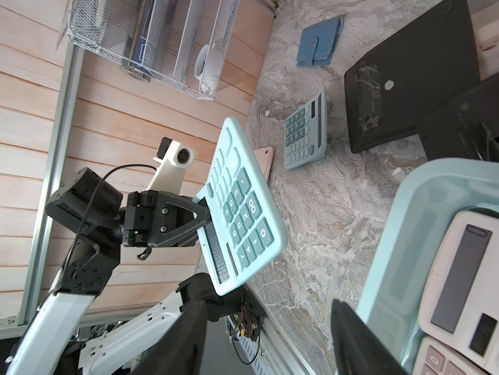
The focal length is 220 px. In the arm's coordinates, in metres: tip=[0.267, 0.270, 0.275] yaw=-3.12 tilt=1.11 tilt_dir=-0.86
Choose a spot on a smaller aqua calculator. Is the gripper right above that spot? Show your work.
Smaller aqua calculator: pixel (305, 135)
Where the gripper would land: (435, 286)
Offset right in the image ≈ -0.193 m
Offset up in the image ≈ 0.250 m
Image right, in the arm's axes = (cos(yaw), sin(yaw)) = (cos(-3.12), sin(-3.12)) = (-1.000, -0.022)
Image up, in the arm's axes = (-sin(yaw), cos(yaw)) = (0.022, -1.000)
Move = offset right × image right + offset up × image up = -0.193 × (-1.000, -0.022) + 0.250 × (0.022, -1.000) = (0.199, -0.246) m
New position = tip + move = (0.267, 0.270) + (0.199, -0.246) = (0.466, 0.024) m
Length of the move = √(0.199² + (-0.246)²) = 0.316 m
Lined up (within 0.02 m)? 0.316 ≥ 0.02, so no
